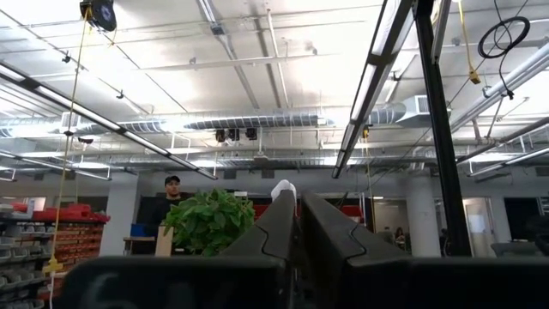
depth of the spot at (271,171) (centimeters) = 429.9
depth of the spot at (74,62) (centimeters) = 258.8
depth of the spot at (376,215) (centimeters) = 414.3
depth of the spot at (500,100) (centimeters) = 252.1
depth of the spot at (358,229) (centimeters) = 7.2
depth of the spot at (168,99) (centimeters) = 319.0
